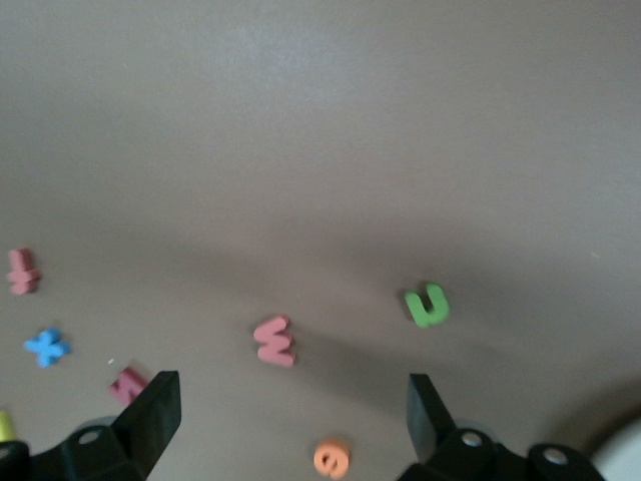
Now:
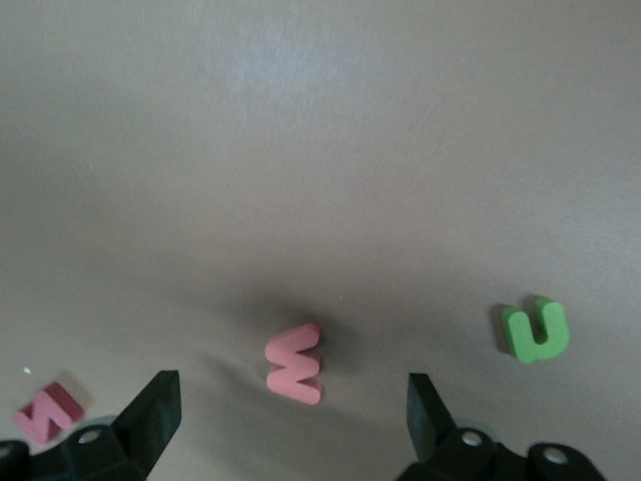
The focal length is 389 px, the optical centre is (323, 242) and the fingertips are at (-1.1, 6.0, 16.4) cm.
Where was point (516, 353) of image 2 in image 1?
[415, 320]
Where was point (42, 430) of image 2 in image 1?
[125, 398]
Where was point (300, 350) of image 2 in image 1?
[276, 332]
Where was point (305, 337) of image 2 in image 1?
[278, 323]
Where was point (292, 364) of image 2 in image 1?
[272, 342]
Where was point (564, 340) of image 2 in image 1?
[445, 309]
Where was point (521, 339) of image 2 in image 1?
[416, 311]
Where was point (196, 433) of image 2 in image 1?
[219, 392]
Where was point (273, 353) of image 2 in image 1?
[259, 335]
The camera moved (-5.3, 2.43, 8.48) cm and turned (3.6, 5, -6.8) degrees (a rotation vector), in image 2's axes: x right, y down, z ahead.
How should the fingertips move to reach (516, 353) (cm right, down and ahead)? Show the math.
Same point in image 1: (415, 320)
Lens distortion: small
With the camera's turn undone = (415, 320) rotated by (-3.6, -5, 6.8) degrees = (370, 353)
Parallax in x = 370 - 516 = -146 px
Pixels from centre = 370 - 323 = 47 px
Depth = (focal length * move right - pixels from centre * move ahead) / parallax = (389 * (-5.3) - 47 * 8.48) / (-146) = (-2061.7 - 398.56) / (-146) = -2460.26 / (-146) = 16.9 cm
Right of the camera = (x - centre x) * depth / focal length = (516 - 323) * 16.9 / 389 = 8.4 cm
Down from the camera = (y - centre y) * depth / focal length = (353 - 242) * 16.9 / 389 = 4.8 cm
From the fingertips = (right, down, depth) - fingertips = (8.4, 4.8, 16.9) - (-1.1, 6.0, 16.4) = (9.5, -1.2, 0.5) cm
Between the fingers? no
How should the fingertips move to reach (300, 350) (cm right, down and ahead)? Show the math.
Same point in image 1: (276, 332)
Lens distortion: small
With the camera's turn undone = (276, 332) rotated by (-3.6, -5, 6.8) degrees = (228, 351)
Parallax in x = 228 - 300 = -72 px
Pixels from centre = 228 - 323 = -95 px
Depth = (focal length * move right - pixels from centre * move ahead) / parallax = (389 * (-5.3) - (-95) * 8.48) / (-72) = (-2061.7 - (-805.6)) / (-72) = -1256.1 / (-72) = 17.4 cm
Right of the camera = (x - centre x) * depth / focal length = (300 - 323) * 17.4 / 389 = -1.0 cm
Down from the camera = (y - centre y) * depth / focal length = (350 - 242) * 17.4 / 389 = 4.8 cm
From the fingertips = (right, down, depth) - fingertips = (-1.0, 4.8, 17.4) - (-1.1, 6.0, 16.4) = (0.1, -1.2, 1.0) cm
Between the fingers? maybe
